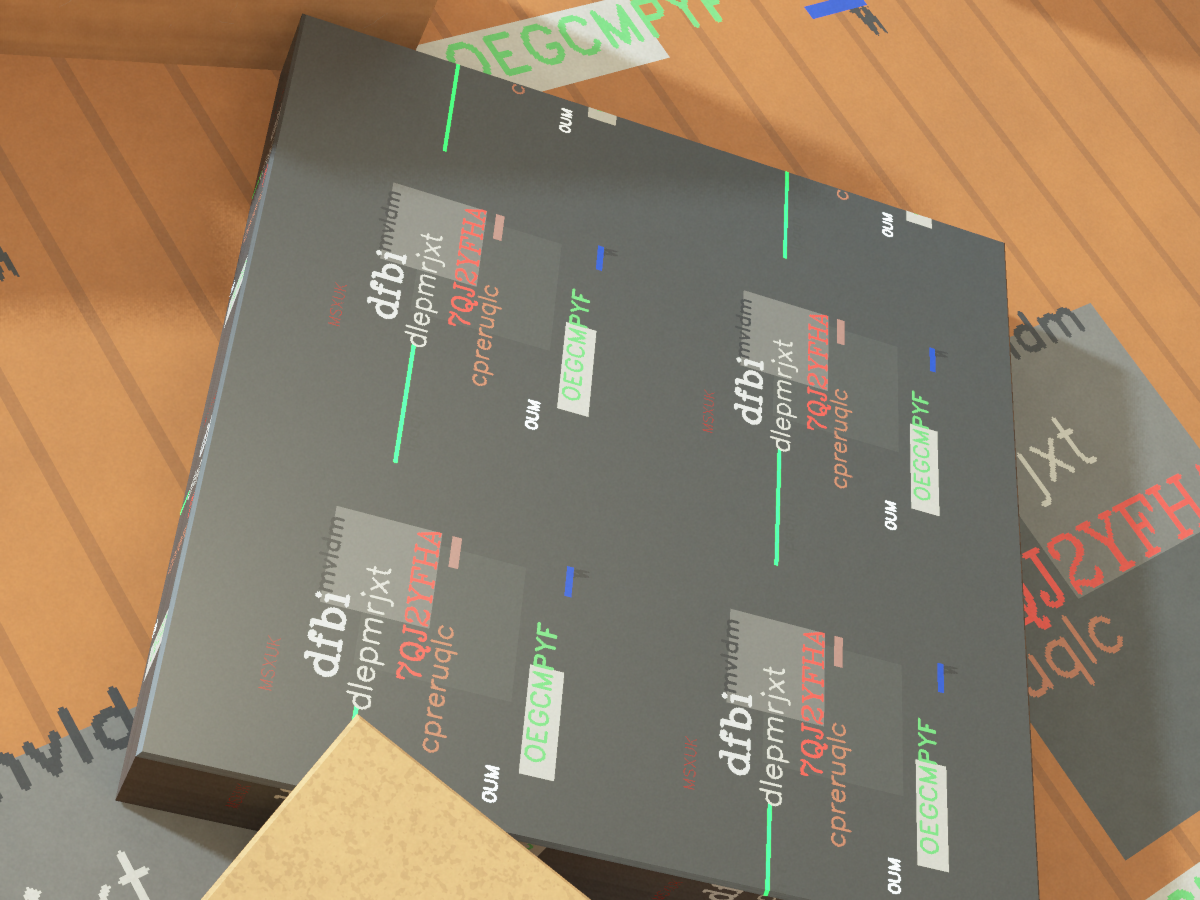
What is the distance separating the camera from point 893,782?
37.9 centimetres

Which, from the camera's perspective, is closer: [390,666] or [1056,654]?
[390,666]

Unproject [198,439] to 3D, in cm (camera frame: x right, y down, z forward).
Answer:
(-7.7, -0.2, 38.2)

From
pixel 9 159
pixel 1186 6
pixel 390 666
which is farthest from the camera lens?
pixel 1186 6

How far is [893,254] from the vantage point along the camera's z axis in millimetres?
453

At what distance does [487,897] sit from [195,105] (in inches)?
8.10

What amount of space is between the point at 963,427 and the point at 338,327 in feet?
0.46

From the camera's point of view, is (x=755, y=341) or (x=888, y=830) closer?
(x=888, y=830)

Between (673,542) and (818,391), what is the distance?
5.6 cm

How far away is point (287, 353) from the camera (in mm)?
378

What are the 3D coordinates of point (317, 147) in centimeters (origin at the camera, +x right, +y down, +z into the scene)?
(-5.8, -6.2, 40.7)

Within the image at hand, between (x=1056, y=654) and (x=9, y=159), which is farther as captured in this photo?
(x=1056, y=654)

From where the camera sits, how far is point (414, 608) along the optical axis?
36.0cm

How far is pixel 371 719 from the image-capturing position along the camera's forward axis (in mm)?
346

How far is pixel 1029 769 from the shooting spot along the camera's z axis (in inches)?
15.44

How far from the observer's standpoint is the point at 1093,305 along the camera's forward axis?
0.50m

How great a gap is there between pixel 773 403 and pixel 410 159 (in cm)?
9.2

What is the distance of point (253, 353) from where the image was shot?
375mm

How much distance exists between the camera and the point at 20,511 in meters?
0.36

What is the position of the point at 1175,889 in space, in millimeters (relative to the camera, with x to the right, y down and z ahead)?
(121, 93, 418)

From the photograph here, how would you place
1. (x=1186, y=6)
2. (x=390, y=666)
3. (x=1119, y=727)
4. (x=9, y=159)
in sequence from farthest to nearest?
1. (x=1186, y=6)
2. (x=1119, y=727)
3. (x=9, y=159)
4. (x=390, y=666)

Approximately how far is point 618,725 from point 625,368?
80 millimetres

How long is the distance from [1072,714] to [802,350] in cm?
9.9
